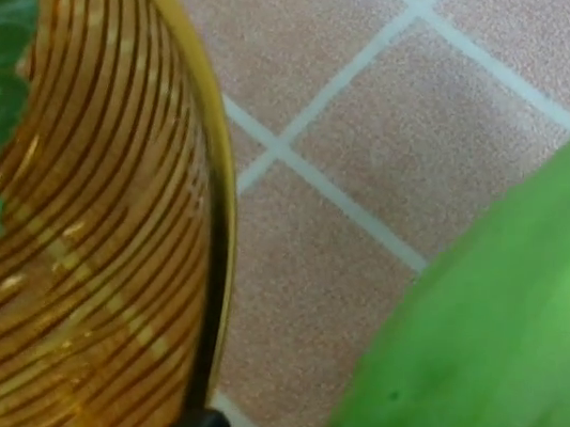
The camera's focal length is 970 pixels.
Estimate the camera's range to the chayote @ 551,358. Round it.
About 4 inches from the camera.
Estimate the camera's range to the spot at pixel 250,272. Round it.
About 7 inches from the camera.
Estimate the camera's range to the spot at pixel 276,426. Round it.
About 6 inches from the camera.
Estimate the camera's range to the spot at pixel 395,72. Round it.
About 7 inches from the camera.
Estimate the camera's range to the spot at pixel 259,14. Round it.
About 7 inches from the camera.
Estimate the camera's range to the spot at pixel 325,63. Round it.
About 7 inches from the camera.
